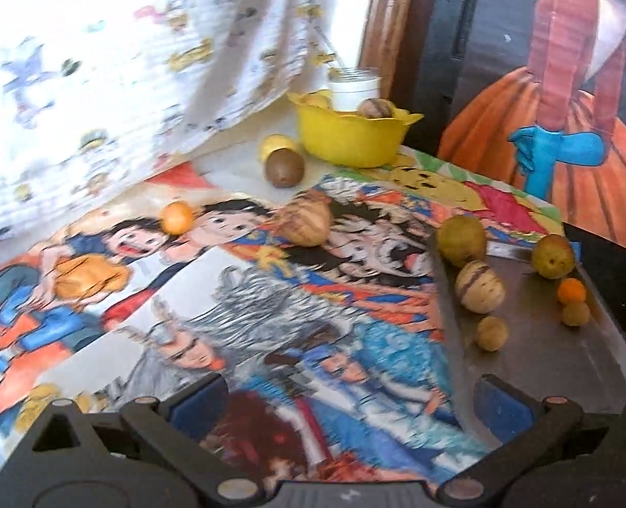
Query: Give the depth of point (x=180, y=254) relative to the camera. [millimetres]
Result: 350 mm.
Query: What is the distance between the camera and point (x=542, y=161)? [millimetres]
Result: 816 mm.
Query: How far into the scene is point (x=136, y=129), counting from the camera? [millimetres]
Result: 341 mm.
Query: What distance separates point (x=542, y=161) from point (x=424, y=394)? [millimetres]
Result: 824 mm.
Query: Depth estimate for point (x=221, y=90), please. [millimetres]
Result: 463 mm.
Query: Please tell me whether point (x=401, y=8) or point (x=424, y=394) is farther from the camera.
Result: Point (x=401, y=8).
